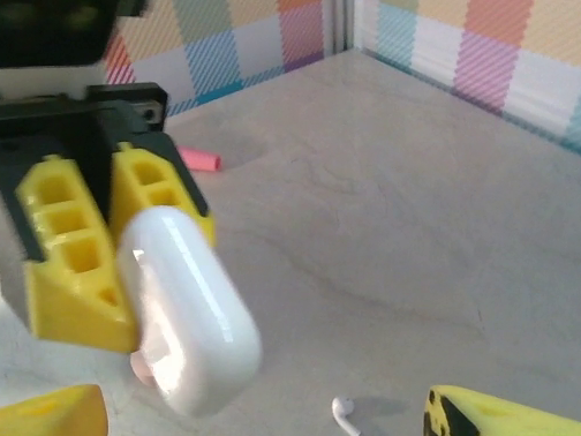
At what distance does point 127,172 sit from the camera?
15.4cm

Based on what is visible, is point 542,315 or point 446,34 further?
point 446,34

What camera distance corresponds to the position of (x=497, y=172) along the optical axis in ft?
1.73

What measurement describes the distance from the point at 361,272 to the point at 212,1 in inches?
19.78

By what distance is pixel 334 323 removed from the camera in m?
0.39

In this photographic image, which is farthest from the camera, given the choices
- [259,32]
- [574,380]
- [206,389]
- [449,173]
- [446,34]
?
[259,32]

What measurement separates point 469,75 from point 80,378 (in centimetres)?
61.3

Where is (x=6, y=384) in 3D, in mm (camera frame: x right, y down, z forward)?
(-248, 145, 370)

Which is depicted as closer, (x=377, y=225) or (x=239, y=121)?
(x=377, y=225)

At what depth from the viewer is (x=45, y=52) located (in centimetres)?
14.2

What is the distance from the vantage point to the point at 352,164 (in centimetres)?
56.4

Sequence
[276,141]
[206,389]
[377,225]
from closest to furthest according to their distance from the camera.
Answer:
[206,389] → [377,225] → [276,141]

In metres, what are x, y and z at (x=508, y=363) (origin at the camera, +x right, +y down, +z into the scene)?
(0.168, 0.112, 0.354)

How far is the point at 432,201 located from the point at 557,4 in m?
0.26

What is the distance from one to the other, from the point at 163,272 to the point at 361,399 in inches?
10.63

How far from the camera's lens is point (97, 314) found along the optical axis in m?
0.13

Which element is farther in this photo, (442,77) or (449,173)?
(442,77)

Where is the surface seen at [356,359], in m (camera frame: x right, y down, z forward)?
(0.053, 0.115, 0.366)

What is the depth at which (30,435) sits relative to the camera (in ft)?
0.21

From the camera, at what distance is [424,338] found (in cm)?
37.7

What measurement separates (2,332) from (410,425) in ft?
1.24

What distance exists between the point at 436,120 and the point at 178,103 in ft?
1.35

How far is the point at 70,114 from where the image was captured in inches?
6.30
